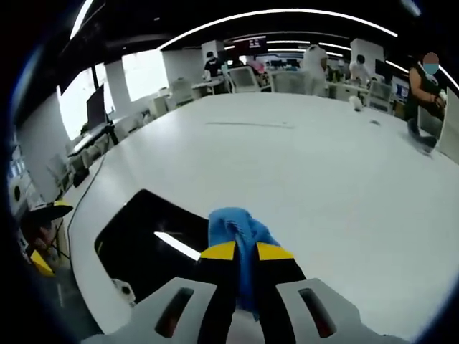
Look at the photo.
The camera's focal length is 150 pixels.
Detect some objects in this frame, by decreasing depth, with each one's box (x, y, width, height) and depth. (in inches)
office chair: [171, 78, 23, 29]; 117.4 in
office chair: [227, 66, 34, 27]; 69.3 in
office chair: [268, 71, 40, 24]; 57.3 in
white computer mouse: [349, 95, 14, 16]; 22.1 in

